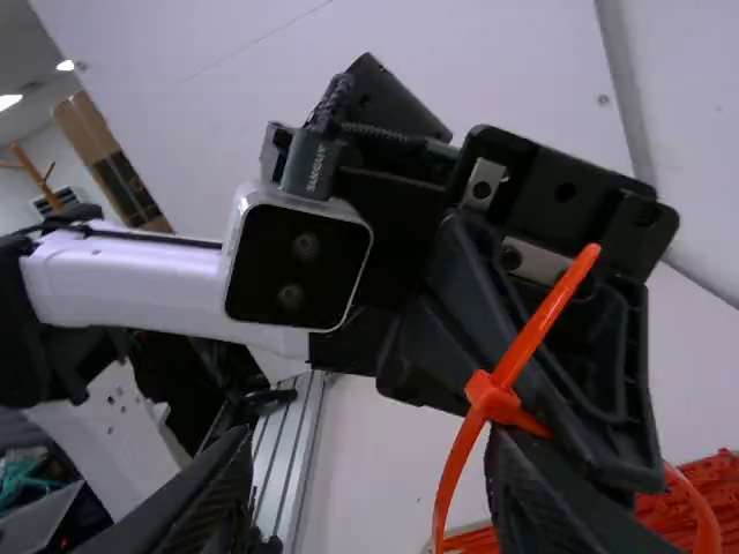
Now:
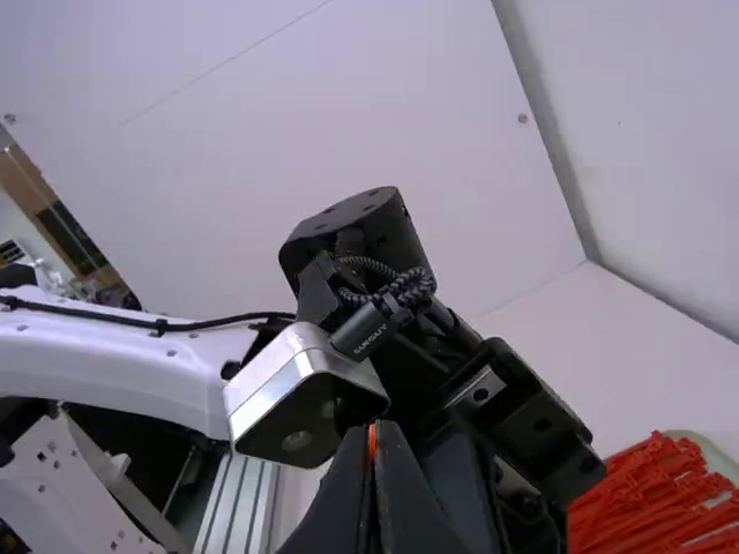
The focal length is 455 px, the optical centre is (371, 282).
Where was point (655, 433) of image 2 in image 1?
[723, 451]
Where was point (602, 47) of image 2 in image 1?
[715, 22]
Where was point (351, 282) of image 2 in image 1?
moved
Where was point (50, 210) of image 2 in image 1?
[106, 161]
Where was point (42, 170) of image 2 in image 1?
[108, 120]
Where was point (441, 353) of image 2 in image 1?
moved
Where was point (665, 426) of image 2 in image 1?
[734, 444]
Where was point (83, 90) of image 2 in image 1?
[153, 41]
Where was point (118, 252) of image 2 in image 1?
[174, 207]
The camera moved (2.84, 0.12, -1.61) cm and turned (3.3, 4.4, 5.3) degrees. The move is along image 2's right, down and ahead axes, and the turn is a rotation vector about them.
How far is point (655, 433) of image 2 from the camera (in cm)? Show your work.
In image 1: (723, 451)
Lens distortion: small
Without the rotation = (723, 451) rotated by (-3.3, -4.4, -5.3) degrees = (691, 440)
Parallax in x = 691 − 655 = 36 px
Pixels from centre = 691 − 371 = 320 px
Depth = (focal length × move right − pixels from centre × move ahead) ÷ parallax = (455 × 2.84 − 320 × (-1.61)) ÷ 36 = (1292.2 − (-515.2)) ÷ 36 = 1807.4 ÷ 36 = 50.2 cm
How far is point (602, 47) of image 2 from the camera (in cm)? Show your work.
In image 1: (715, 22)
Lens distortion: small
Without the rotation = (715, 22) rotated by (-3.3, -4.4, -5.3) degrees = (632, 41)
Parallax in x = 632 − 602 = 30 px
Pixels from centre = 632 − 371 = 261 px
Depth = (focal length × move right − pixels from centre × move ahead) ÷ parallax = (455 × 2.84 − 261 × (-1.61)) ÷ 30 = (1292.2 − (-420.21)) ÷ 30 = 1712.41 ÷ 30 = 57.1 cm
